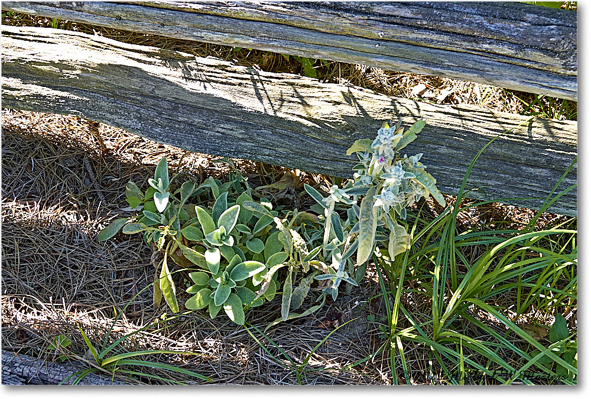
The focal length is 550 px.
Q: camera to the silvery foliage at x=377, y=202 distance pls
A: 0.721 metres
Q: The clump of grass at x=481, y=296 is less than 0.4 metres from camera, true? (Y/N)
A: N
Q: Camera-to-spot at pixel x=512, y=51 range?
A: 0.786 metres
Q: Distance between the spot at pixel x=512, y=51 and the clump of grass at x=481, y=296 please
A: 0.381 metres
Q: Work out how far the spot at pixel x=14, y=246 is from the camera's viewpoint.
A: 0.947 metres
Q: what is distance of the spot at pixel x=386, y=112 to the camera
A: 0.872 metres
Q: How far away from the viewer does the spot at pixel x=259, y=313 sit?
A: 0.911 metres
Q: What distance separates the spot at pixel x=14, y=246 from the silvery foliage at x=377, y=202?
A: 0.638 metres
